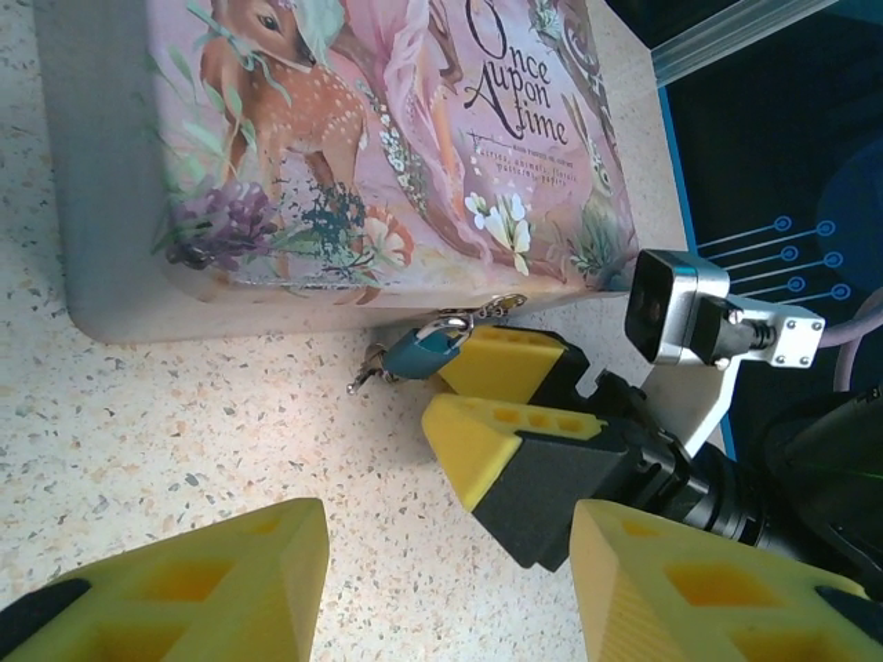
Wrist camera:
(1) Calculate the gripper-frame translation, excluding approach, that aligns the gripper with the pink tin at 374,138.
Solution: left: 0.022 m and up: 0.052 m
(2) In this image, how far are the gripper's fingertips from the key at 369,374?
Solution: 0.153 m
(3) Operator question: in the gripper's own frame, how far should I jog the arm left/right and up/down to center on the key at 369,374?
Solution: left: 0.036 m and down: 0.055 m
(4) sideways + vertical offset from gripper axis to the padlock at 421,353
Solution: left: 0.012 m and down: 0.037 m
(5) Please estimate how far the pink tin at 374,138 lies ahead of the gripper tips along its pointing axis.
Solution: 0.094 m
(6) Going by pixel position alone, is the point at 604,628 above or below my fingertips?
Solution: below
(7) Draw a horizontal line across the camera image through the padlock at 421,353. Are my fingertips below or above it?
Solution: below
